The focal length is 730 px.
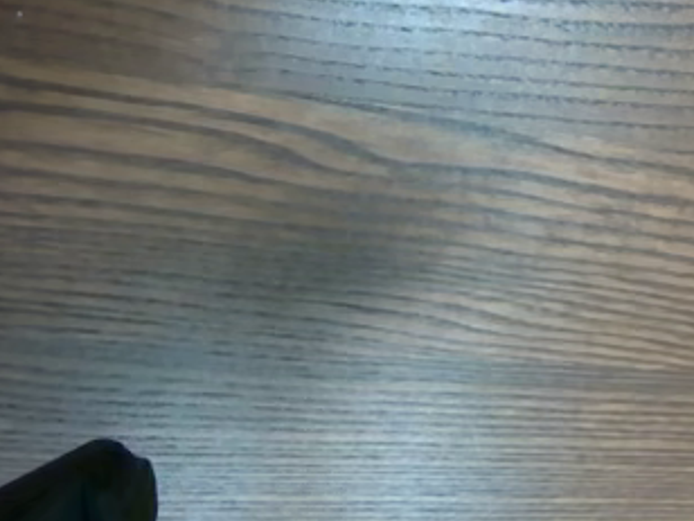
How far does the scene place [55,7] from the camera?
0.18 m

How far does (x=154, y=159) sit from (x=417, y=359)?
0.09 metres

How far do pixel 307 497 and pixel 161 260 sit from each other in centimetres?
8.7

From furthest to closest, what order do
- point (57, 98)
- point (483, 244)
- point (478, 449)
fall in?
point (478, 449)
point (483, 244)
point (57, 98)

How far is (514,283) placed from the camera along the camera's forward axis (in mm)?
218

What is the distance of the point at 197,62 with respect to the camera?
7.47 inches

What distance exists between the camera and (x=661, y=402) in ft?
0.78

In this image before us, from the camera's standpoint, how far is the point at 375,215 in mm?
207

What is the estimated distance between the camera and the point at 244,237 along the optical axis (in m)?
0.21

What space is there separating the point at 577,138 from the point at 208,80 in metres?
0.10

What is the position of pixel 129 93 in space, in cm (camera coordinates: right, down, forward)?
(-5.2, -4.1, 19.1)

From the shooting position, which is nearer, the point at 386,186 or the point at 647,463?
the point at 386,186

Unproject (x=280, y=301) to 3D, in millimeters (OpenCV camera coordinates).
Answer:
(-17, 11, 213)

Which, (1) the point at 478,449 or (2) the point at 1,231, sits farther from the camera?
(1) the point at 478,449

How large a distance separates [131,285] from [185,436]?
0.05 meters

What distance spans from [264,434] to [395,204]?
0.260 ft

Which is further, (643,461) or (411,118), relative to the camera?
(643,461)

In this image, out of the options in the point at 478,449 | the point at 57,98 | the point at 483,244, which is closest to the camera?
the point at 57,98

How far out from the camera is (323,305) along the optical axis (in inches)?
8.46

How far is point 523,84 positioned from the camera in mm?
197

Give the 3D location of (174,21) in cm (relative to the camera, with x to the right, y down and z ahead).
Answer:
(-4.1, -5.8, 18.6)

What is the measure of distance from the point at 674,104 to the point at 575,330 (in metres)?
0.08

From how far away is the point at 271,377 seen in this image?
0.22m
